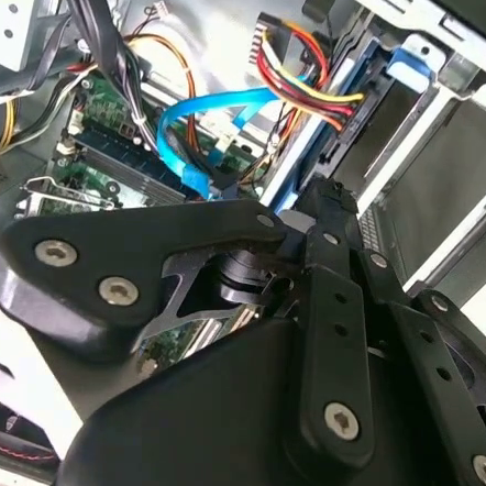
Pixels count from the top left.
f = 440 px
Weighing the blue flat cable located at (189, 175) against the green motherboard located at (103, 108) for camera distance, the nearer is the blue flat cable.
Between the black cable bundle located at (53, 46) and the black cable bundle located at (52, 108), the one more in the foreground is the black cable bundle located at (53, 46).
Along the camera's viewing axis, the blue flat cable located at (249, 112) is 0.285 m out.
